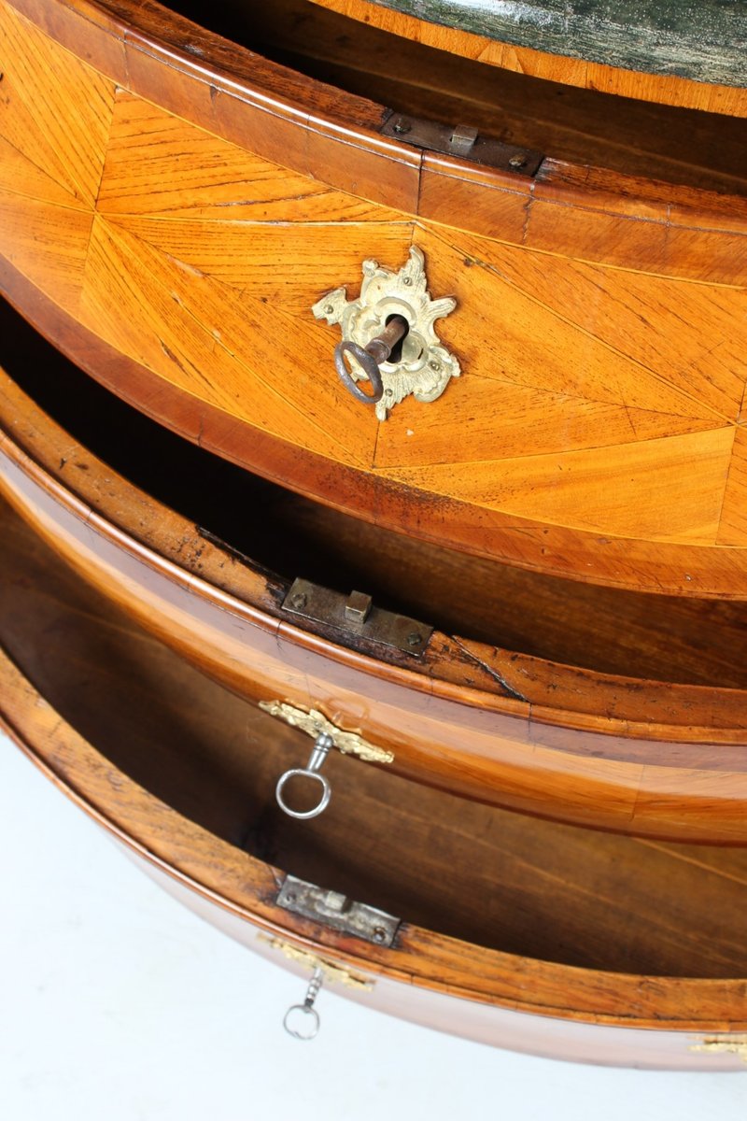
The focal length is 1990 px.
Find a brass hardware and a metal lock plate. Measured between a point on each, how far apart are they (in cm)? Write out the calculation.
Brass hardware: pixel (378, 335), depth ≈ 92.6 cm
Metal lock plate: pixel (462, 144), depth ≈ 86.3 cm
Difference across the image ≈ 8.4 cm
Depth difference = 92.6 - 86.3 = 6.3 cm
Distance = √(difference across the image² + depth difference²) = √(8.4² + 6.3²) = 10.5 cm
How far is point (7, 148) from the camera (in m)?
1.03
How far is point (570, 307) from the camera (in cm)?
89.8
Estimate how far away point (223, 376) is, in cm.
100.7
